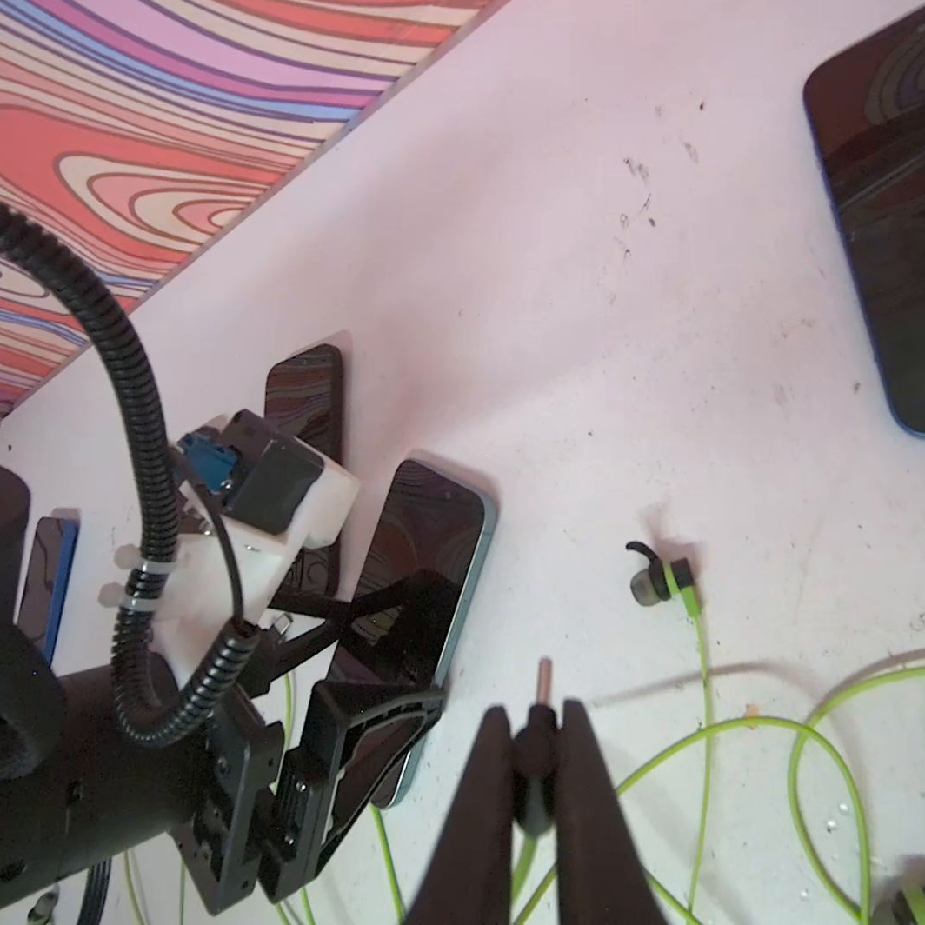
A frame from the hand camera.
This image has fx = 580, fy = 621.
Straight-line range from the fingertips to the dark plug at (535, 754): 1.6 cm.
